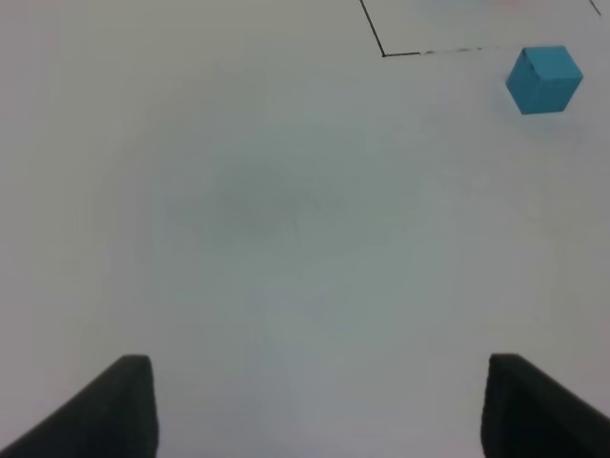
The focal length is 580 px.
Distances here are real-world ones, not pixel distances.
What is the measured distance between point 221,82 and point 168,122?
0.062m

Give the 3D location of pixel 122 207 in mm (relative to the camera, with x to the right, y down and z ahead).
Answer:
(-128, -17, 396)

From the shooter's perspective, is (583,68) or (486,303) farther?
(583,68)

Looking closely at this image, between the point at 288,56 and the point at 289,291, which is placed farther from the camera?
the point at 288,56

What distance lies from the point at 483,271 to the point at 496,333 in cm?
4.6

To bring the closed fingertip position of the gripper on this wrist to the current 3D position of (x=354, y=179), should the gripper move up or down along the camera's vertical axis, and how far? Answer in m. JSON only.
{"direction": "up", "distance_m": 0.069}

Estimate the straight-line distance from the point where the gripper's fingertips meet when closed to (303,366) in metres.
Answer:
0.216

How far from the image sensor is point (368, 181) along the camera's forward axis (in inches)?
16.79

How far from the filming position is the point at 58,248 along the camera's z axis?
0.371 metres

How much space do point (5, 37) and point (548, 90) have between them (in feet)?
1.463

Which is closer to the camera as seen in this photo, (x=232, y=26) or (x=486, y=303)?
(x=486, y=303)

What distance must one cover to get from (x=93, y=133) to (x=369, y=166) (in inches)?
8.18

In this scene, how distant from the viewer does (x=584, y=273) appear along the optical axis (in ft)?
1.281

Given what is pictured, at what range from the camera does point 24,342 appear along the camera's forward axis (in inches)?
13.00

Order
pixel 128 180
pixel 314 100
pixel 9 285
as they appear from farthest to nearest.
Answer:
pixel 314 100 → pixel 128 180 → pixel 9 285

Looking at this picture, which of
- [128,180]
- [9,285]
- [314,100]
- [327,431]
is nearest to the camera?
[327,431]

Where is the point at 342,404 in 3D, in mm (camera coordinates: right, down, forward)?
(18, 95, 323)

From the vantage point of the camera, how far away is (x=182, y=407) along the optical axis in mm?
106

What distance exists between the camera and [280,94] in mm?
477

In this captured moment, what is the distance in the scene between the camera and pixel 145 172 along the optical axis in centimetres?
41.7

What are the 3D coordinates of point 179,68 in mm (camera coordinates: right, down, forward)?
(-109, -138, 487)

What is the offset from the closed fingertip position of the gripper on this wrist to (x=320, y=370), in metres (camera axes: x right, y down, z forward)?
(0.003, 0.049, 0.210)

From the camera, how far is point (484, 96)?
19.48 inches

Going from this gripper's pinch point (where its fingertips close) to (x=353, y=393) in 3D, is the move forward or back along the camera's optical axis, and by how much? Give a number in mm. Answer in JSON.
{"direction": "forward", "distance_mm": 203}

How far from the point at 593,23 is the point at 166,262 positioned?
478mm

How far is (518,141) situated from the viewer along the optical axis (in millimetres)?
463

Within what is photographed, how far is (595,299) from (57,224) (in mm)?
354
